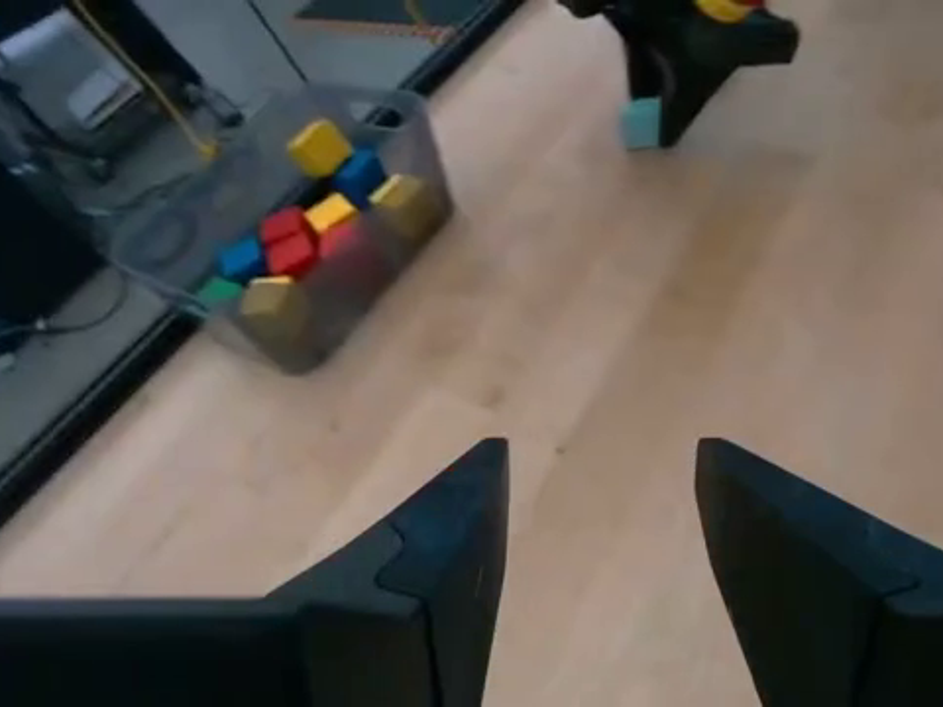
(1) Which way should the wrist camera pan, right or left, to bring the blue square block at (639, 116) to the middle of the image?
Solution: right
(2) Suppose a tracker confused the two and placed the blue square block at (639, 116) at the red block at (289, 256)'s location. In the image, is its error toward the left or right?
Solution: left
